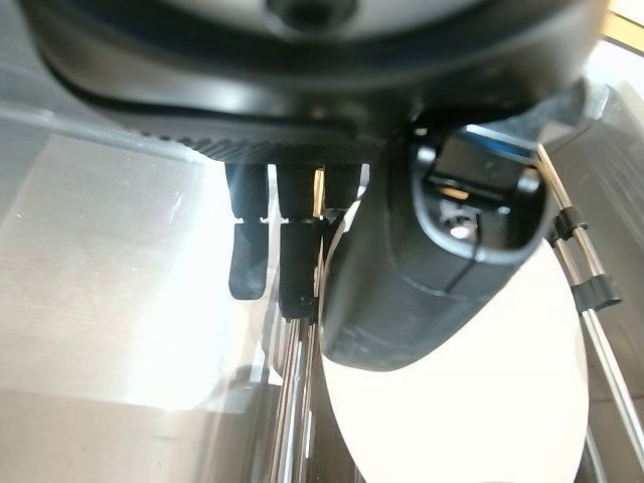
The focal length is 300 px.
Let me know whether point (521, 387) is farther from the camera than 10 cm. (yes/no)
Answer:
Yes
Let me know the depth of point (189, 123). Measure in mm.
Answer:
Around 61 mm
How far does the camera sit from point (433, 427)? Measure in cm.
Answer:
Around 14.4 cm
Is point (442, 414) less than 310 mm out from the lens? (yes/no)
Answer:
Yes
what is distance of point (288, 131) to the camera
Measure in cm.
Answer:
Around 6.4 cm
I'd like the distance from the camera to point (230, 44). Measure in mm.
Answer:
Around 46 mm
